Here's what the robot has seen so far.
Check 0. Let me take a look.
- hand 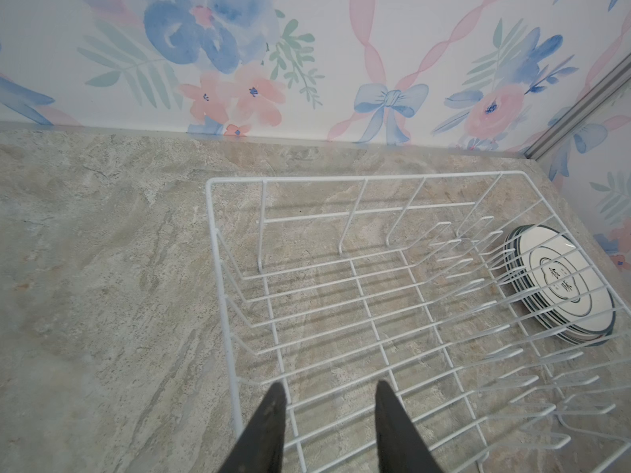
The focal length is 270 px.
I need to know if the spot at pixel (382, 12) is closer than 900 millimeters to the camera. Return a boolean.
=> True
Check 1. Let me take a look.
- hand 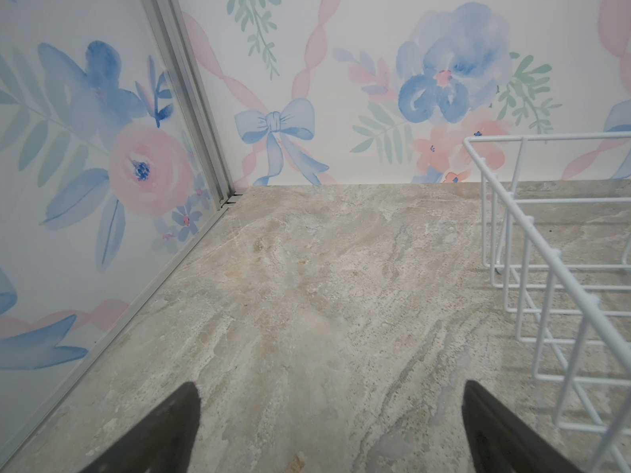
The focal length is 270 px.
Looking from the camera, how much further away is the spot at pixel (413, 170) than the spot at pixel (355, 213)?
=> Around 72 millimeters, I think.
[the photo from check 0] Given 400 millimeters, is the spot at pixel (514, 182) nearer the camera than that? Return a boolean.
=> False
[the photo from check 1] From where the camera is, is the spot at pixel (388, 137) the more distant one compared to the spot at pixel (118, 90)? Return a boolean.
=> True
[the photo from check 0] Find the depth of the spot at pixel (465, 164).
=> The depth is 568 millimeters.
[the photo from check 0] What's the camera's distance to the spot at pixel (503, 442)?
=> I'd say 297 millimeters.
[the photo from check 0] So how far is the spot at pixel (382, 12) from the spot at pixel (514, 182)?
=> approx 460 millimeters
